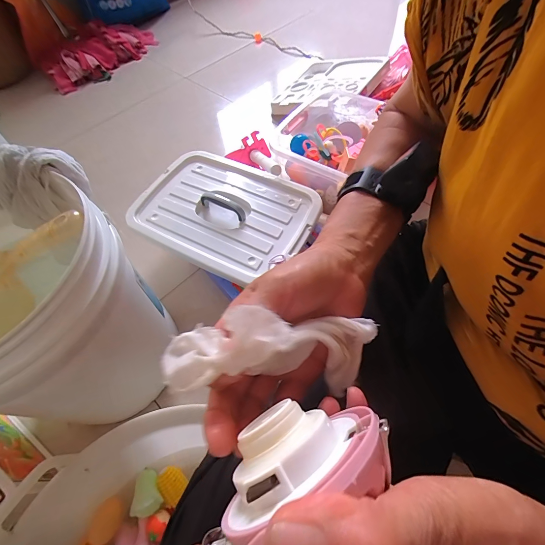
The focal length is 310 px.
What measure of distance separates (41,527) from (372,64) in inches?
52.81

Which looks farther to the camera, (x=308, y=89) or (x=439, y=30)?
(x=308, y=89)

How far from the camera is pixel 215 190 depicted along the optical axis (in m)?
0.714

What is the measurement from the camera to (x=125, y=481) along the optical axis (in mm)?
477

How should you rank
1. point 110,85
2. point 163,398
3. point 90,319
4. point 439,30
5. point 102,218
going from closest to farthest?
1. point 439,30
2. point 90,319
3. point 102,218
4. point 163,398
5. point 110,85

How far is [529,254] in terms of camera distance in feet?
0.525

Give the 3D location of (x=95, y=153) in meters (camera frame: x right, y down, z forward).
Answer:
(-0.541, -0.363, 0.936)

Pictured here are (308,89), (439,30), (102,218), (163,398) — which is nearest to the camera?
(439,30)

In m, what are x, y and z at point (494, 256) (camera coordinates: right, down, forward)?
(0.128, -0.009, 0.176)

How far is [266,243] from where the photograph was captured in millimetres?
643

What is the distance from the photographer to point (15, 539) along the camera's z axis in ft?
1.261

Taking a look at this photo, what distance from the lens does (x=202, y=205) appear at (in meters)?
0.705

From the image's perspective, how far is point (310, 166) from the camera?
68.1 centimetres

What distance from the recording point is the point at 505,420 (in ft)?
0.657

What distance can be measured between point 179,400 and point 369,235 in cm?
54.2

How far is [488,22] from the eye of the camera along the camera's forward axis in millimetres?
172

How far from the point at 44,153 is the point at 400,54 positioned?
117.2 cm

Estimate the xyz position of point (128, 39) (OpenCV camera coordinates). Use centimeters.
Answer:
(-56.1, -90.8, 119.3)

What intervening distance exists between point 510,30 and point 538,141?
0.225 ft

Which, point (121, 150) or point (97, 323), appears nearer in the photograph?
point (97, 323)

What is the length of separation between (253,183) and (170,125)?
56.8 cm

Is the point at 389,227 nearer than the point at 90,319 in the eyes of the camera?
Yes

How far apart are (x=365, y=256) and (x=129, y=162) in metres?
1.027
